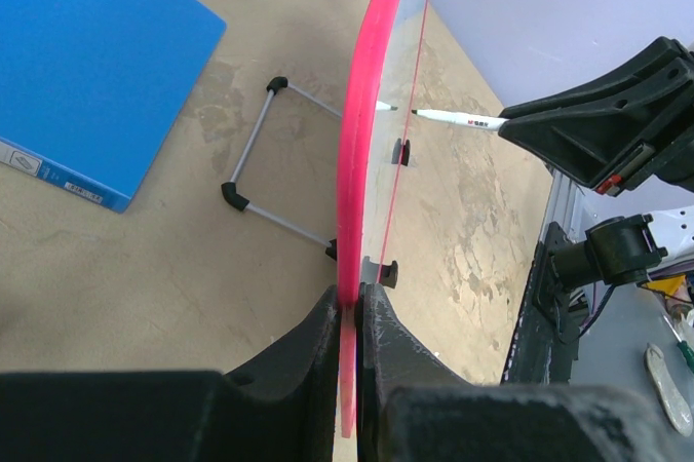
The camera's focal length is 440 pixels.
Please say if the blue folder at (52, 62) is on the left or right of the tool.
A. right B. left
B.
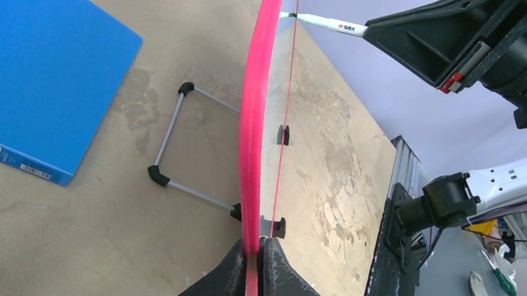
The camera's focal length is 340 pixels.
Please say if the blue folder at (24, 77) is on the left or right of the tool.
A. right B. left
B.
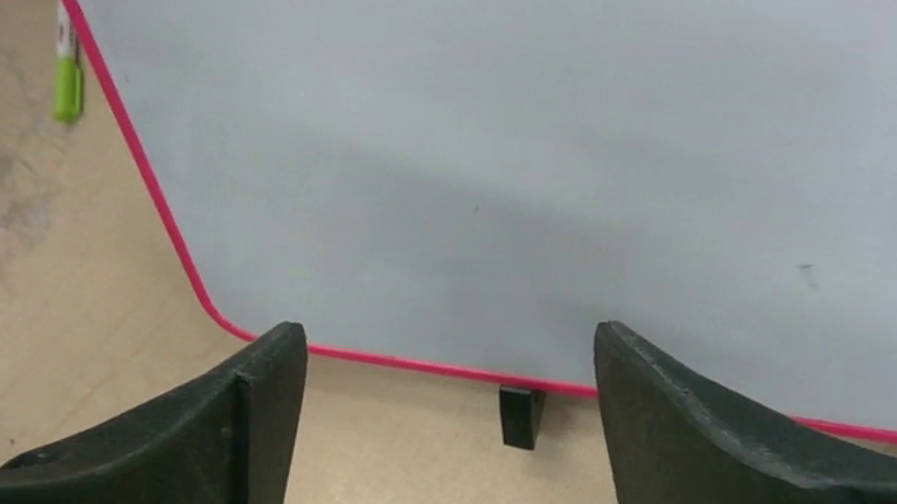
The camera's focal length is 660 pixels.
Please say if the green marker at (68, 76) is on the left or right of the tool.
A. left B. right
A.
